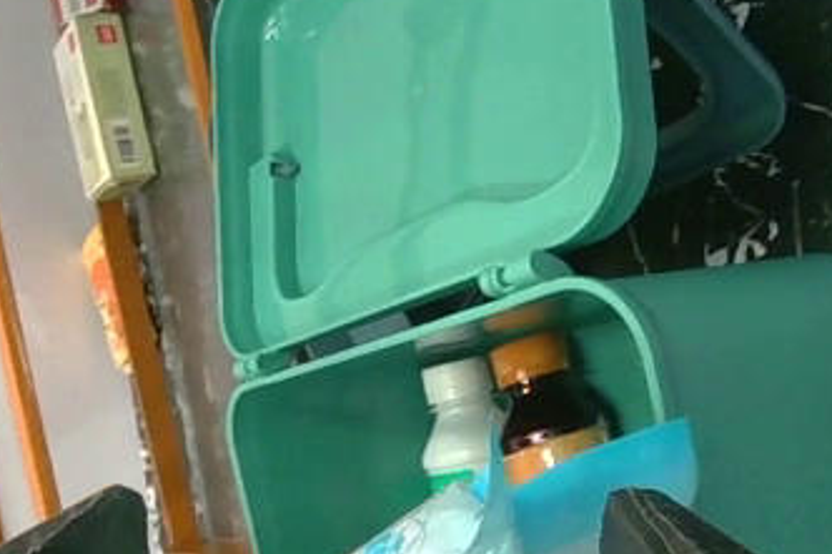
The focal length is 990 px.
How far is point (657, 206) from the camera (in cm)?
36.0
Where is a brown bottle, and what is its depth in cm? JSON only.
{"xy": [555, 422], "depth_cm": 37.0}
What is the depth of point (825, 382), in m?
0.264
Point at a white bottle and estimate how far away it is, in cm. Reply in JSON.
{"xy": [459, 447], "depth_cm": 40.9}
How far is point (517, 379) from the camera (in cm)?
38.2
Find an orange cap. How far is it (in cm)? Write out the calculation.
Location: (532, 357)
Edges: (495, 369), (564, 347)
Size in the image = √((564 − 495)² + (369 − 347)²) = 72 px
Physical size ≈ 2.8 cm
Depth = focal length × physical size / size in the image = 990 × 2.8 / 72 = 38.5 cm
